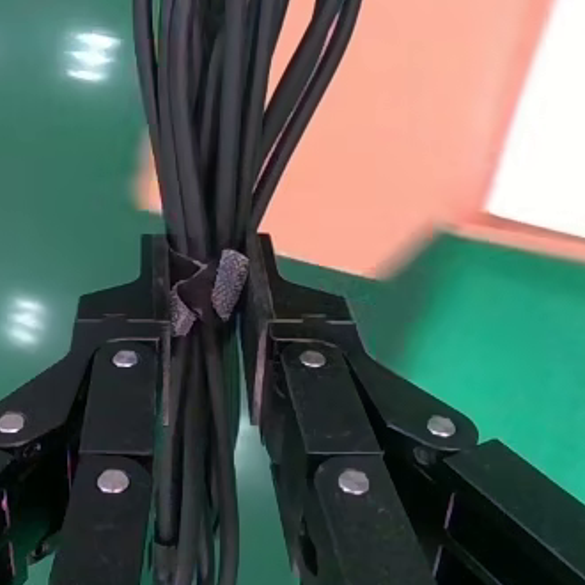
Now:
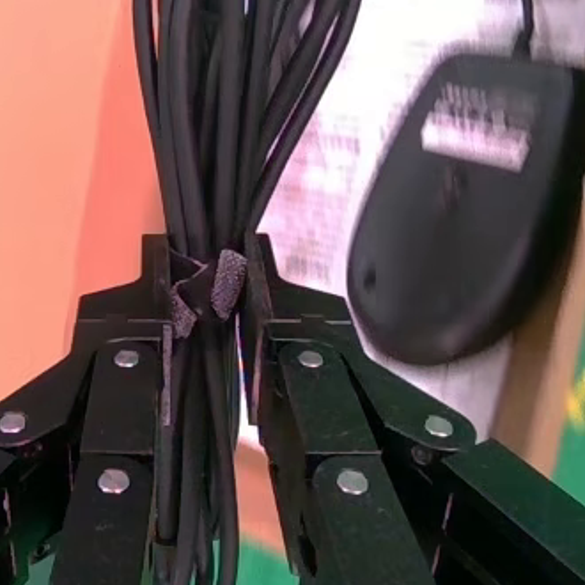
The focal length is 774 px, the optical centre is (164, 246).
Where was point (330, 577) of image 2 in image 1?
on the gripper
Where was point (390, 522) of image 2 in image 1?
on the gripper
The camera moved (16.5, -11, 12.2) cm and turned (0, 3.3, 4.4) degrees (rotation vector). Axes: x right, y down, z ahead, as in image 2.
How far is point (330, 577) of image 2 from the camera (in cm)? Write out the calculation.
Same point in image 1: it moves with the camera, so can't triangulate
Depth by eye ≈ 8.6 cm
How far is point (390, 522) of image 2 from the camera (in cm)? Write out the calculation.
Same point in image 1: it moves with the camera, so can't triangulate
Depth by eye ≈ 8.8 cm
